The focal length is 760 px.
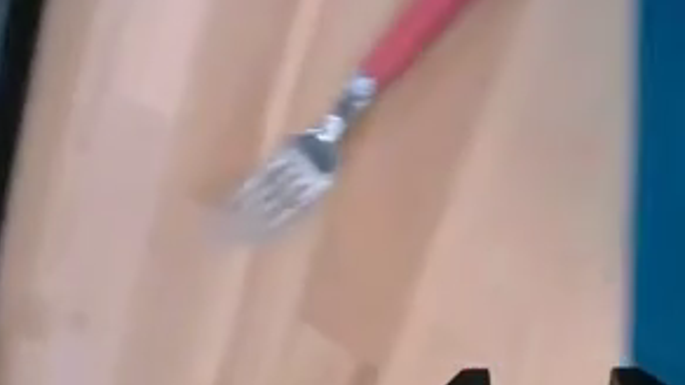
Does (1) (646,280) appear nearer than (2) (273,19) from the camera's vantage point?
Yes

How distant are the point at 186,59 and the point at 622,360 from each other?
233mm

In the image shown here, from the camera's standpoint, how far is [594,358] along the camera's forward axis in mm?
266

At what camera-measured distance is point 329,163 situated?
0.324 meters

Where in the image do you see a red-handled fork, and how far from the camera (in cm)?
(399, 48), 29.8 cm

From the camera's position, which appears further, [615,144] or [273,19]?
[273,19]

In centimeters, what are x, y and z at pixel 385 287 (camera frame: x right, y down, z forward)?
(1.9, 4.0, 31.5)

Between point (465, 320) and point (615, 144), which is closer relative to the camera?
point (615, 144)

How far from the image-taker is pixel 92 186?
407 millimetres

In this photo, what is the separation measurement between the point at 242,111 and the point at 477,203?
0.119 meters

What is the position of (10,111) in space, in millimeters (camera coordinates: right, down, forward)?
(-166, -39, 426)

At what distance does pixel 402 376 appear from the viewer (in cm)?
31.3

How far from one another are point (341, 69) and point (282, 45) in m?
0.031

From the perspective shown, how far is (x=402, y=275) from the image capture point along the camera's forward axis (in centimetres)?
31.0

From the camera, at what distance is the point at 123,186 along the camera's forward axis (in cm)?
39.4

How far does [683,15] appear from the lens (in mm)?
223

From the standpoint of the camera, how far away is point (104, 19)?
39.4 cm

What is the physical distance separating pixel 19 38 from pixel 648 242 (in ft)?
1.094
